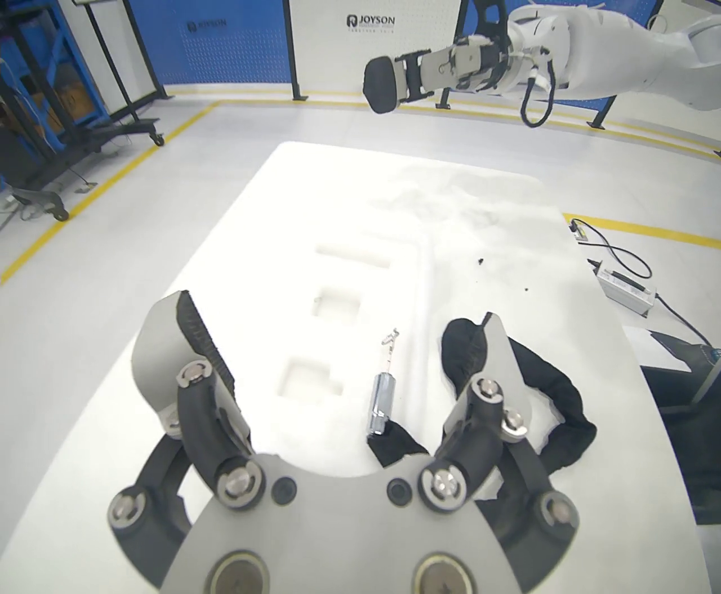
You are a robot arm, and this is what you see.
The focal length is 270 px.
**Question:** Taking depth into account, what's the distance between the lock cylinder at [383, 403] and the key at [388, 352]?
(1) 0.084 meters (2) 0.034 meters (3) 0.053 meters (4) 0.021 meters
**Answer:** 3

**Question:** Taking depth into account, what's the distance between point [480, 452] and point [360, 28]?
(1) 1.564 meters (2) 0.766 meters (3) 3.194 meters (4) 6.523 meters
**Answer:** 3

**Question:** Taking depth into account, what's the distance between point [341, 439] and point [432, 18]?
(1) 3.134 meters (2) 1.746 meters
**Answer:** 1

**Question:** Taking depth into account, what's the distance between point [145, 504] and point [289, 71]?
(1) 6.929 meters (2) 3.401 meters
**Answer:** 2

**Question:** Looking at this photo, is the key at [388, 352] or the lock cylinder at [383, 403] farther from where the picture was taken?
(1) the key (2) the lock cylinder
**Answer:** 1

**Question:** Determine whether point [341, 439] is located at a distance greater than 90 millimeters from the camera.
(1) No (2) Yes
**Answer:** 2

